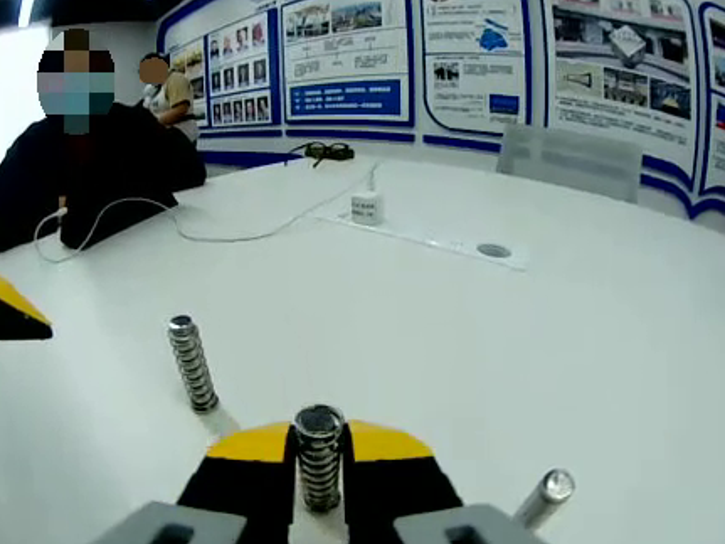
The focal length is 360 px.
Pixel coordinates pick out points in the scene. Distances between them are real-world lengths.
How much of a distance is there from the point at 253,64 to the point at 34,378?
327.1 cm

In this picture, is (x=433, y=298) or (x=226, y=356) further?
(x=433, y=298)

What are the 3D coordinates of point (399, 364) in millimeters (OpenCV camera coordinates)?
(24, 58, 219)

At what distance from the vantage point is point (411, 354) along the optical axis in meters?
0.228

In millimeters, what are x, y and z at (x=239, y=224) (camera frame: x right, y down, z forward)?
(-169, -65, 466)

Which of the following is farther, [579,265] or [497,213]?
[497,213]

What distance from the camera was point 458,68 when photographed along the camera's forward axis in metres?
1.830

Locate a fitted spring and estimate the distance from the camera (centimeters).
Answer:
[190, 362], 15.7 centimeters

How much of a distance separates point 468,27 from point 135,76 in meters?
4.060

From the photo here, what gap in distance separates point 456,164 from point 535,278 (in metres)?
1.958

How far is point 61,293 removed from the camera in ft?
0.882

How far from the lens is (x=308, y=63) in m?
2.392

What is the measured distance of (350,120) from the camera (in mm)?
2414

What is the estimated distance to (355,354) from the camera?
0.743 feet

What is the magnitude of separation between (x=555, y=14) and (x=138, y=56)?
4623 millimetres

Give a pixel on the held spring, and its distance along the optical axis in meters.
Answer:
[317, 479], 0.112 meters

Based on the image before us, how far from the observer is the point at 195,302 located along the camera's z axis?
0.276 metres

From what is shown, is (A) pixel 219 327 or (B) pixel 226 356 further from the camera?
(A) pixel 219 327

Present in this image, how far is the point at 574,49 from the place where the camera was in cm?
138.8
